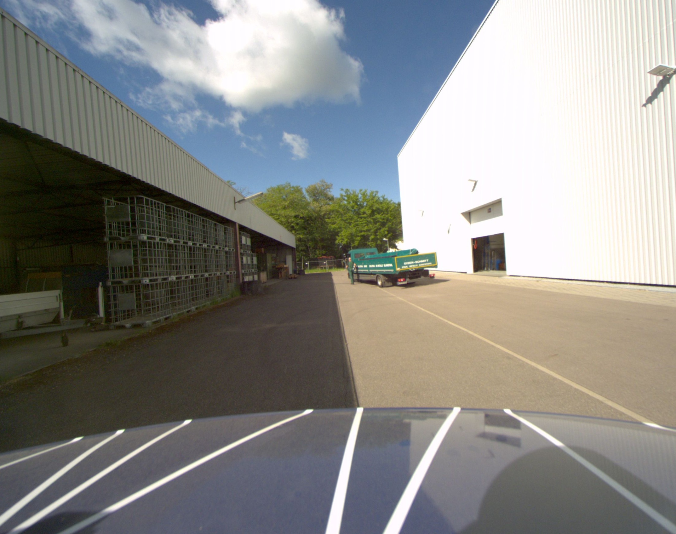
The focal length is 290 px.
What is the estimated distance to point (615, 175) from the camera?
8.67 m

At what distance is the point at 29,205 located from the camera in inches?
533

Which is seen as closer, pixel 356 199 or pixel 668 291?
pixel 668 291

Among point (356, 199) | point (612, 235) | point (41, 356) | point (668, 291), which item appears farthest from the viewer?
point (356, 199)

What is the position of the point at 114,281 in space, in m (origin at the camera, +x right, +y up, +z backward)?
(-5.72, -0.36, -7.92)

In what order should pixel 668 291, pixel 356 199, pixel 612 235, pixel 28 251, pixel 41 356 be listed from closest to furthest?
pixel 41 356, pixel 668 291, pixel 612 235, pixel 28 251, pixel 356 199

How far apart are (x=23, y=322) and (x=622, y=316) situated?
12837 millimetres

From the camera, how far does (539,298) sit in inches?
354

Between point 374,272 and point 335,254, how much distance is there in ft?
163

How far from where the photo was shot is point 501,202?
16108 millimetres

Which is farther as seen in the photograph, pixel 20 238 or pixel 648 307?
pixel 20 238

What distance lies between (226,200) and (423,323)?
11350mm

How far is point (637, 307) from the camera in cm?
646

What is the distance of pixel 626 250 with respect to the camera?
333 inches

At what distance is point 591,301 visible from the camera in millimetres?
7701

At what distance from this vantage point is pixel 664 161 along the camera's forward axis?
23.7 ft

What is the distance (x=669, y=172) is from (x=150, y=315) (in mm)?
15584

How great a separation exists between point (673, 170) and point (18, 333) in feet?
52.8

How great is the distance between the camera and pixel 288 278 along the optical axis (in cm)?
3011

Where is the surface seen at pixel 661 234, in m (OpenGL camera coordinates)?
(9.29, 0.93, -7.47)

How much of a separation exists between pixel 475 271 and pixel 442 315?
13.8 metres

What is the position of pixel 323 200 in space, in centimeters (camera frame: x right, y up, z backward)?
(-271, 1413, -6126)
